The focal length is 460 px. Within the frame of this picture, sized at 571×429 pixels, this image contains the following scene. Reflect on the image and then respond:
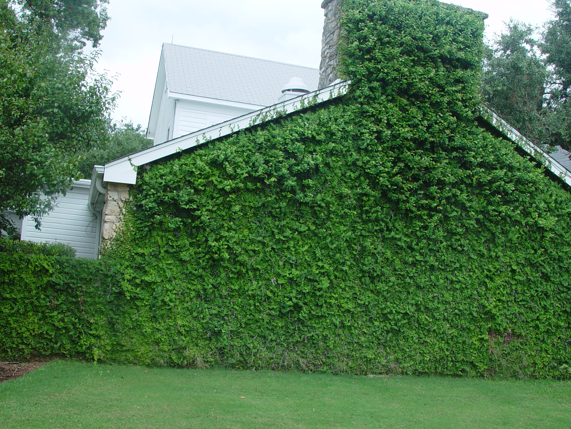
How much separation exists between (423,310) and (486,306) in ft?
4.18

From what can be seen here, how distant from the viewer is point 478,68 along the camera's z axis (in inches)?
351

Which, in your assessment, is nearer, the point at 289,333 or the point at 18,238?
the point at 289,333

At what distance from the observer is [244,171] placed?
24.5 feet

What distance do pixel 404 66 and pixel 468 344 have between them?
518cm

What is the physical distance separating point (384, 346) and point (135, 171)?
5106 millimetres

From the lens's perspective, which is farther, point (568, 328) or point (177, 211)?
point (568, 328)

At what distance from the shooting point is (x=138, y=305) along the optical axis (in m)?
7.19

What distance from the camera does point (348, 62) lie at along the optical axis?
8.30 metres

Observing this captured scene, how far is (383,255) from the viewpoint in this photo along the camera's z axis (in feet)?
26.7

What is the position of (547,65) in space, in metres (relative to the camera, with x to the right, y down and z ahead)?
(10.13, -5.77, 17.70)

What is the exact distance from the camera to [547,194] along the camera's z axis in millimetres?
8887

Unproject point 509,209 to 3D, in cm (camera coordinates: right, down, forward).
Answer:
(420, -10, 863)

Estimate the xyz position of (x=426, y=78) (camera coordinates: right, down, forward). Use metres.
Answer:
(2.58, -2.49, 8.40)

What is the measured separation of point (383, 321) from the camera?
810 centimetres

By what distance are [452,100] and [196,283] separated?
564 cm

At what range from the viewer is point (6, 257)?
270 inches

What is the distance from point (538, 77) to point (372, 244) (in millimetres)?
12616

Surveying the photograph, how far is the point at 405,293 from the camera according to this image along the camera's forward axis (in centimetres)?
821

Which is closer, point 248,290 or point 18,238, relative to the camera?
point 248,290

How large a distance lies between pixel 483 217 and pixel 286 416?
17.6 feet
